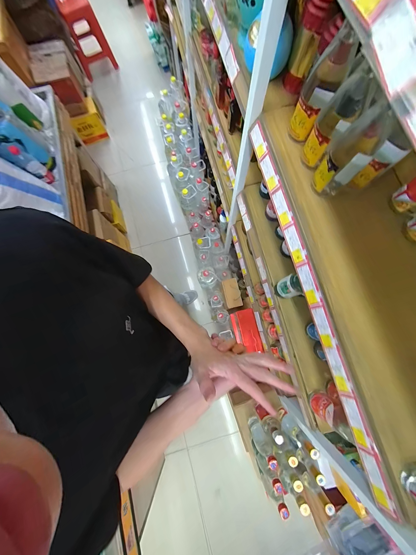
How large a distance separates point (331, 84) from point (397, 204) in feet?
0.926

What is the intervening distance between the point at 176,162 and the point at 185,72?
20.46 inches

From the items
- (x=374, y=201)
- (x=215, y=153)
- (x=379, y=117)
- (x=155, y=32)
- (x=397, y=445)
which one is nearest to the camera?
(x=379, y=117)

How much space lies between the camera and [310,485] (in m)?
0.693

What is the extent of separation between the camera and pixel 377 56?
0.651 feet

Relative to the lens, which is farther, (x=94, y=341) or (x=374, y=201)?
(x=374, y=201)

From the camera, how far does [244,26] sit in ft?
1.614

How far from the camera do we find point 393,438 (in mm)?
387

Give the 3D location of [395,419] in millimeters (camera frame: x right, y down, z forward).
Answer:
(373, 282, 402)

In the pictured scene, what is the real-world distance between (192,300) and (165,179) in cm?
122.5

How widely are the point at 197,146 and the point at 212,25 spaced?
1.011 metres

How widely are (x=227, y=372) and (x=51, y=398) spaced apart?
308 millimetres

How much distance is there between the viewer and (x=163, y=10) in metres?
1.469

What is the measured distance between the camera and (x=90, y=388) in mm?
387

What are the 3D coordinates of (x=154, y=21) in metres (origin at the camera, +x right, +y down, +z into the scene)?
(-0.472, -2.249, 1.775)

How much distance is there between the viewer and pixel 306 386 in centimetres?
66.9

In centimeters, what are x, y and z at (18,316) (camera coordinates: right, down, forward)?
(-29.2, 6.0, 31.1)

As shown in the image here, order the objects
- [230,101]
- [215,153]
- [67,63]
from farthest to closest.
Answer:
[67,63] → [215,153] → [230,101]

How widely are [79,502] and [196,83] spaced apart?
181.9cm

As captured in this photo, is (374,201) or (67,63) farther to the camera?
(67,63)

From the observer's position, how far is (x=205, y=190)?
1.552 meters

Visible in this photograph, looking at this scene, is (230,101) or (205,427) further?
(205,427)

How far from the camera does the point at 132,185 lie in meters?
1.967
